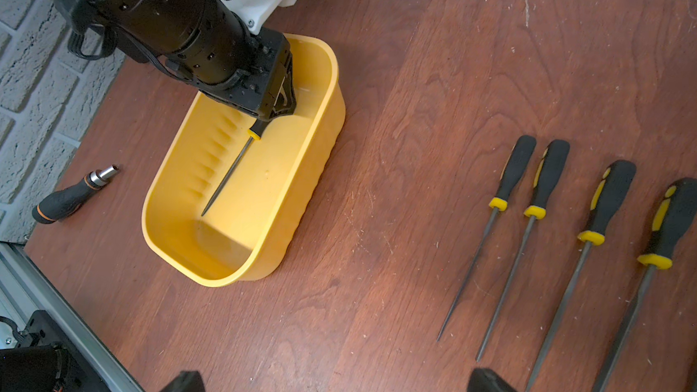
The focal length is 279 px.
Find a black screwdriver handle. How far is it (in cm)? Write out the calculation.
Position in the image: (68, 198)
Endpoints: (34, 219), (118, 171)
Apparent span = sqrt((118 - 34)**2 + (219 - 171)**2) = 97 px
Real span ~ 14.7 cm
Distance = focal length * real span / apparent span = 279 * 14.7 / 97 = 42.3 cm
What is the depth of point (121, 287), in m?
0.375
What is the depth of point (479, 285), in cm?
23.2
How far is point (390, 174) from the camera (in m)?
0.281
